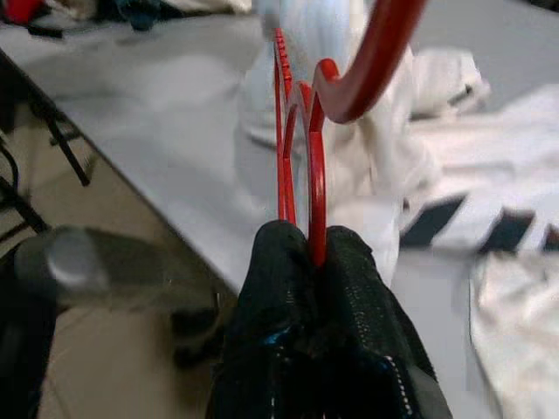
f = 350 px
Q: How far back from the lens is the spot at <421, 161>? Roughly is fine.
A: That's 11 in.
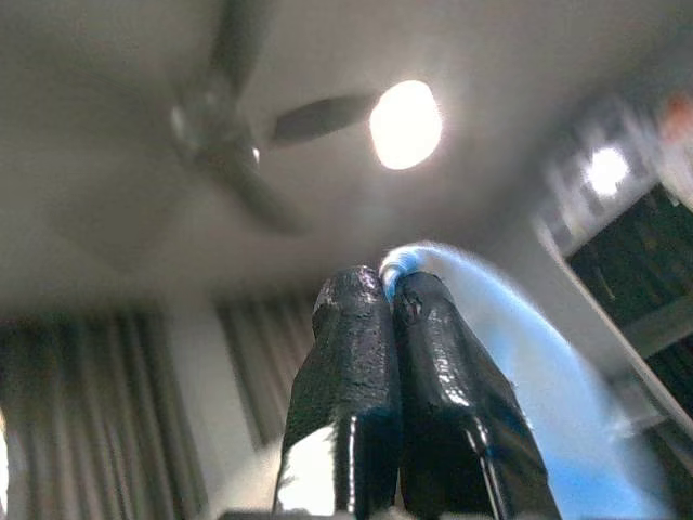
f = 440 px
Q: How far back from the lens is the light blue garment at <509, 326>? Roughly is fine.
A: That's 5 in.
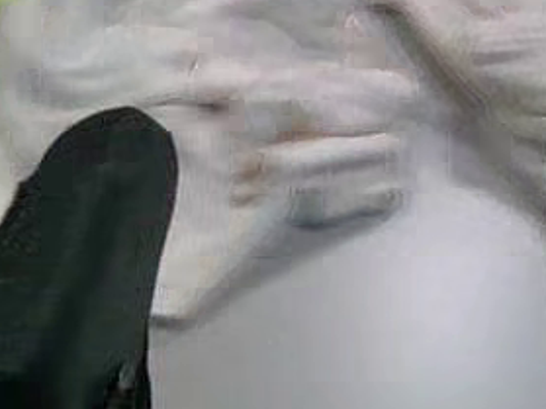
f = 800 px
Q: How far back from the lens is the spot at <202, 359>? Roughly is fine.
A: That's 10 in.
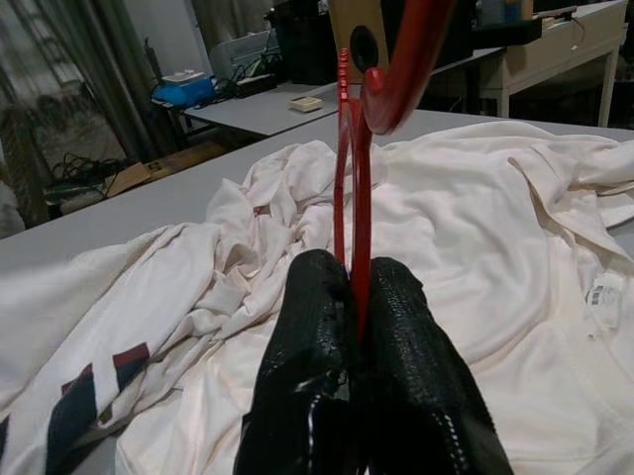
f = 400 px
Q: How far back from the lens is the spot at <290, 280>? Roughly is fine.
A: That's 3 in.
